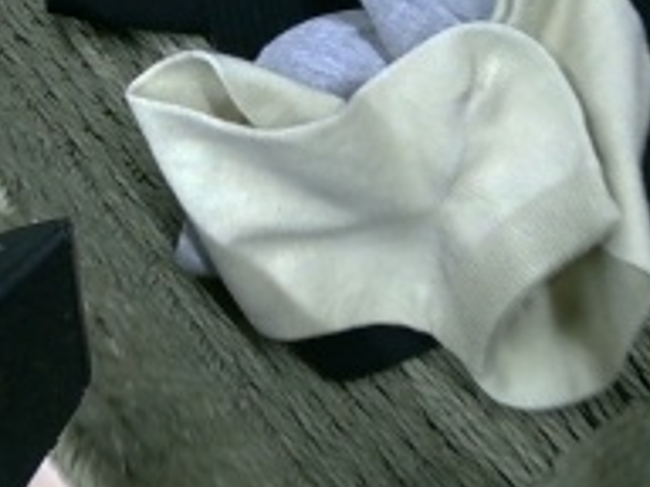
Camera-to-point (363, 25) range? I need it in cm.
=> 22.2 cm
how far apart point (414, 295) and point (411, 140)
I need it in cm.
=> 5.1 cm
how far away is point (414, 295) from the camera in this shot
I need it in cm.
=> 22.7 cm
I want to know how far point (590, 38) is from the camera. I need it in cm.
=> 20.2 cm
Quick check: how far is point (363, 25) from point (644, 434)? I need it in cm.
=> 14.5 cm
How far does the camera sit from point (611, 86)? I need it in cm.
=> 19.4 cm
